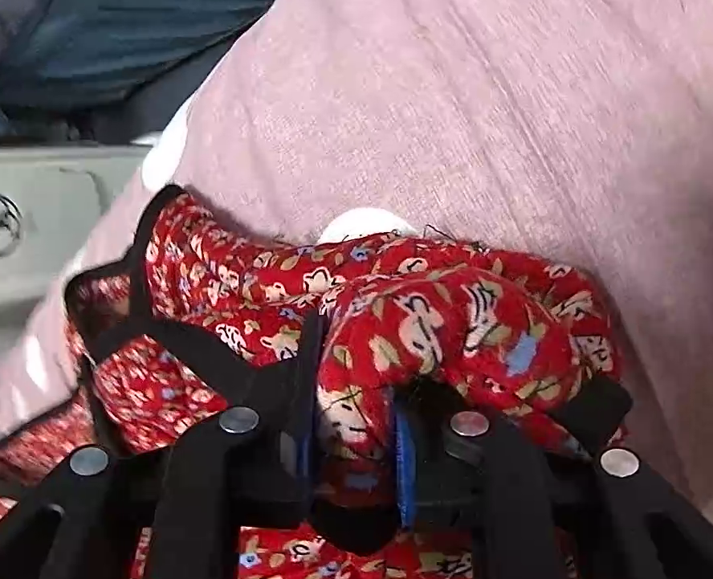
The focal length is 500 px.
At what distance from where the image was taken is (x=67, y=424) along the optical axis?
316mm

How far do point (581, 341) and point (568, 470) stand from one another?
50 mm

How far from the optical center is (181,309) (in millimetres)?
220

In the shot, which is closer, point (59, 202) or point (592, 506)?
point (592, 506)

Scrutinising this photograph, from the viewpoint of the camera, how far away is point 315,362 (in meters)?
0.100

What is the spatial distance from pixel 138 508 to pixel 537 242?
129 millimetres

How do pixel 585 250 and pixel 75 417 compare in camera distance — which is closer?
pixel 585 250

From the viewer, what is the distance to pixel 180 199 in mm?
237

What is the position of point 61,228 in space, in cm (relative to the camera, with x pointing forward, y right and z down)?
(103.7, -71.3, -12.2)

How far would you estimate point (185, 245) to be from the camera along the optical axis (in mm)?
217

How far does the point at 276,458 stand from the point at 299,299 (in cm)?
9.0

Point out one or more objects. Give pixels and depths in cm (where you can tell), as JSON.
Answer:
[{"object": "pink spread", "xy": [596, 40]}, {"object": "red garment", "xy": [435, 321], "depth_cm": 9.9}]

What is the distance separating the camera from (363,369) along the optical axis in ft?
0.308

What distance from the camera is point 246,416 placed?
8.5cm

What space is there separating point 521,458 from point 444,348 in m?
0.031

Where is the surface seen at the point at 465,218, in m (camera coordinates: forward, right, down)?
(0.158, 0.036, -0.023)

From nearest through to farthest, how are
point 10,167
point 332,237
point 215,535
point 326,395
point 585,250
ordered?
1. point 215,535
2. point 326,395
3. point 585,250
4. point 332,237
5. point 10,167

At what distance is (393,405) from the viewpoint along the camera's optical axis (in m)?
0.093
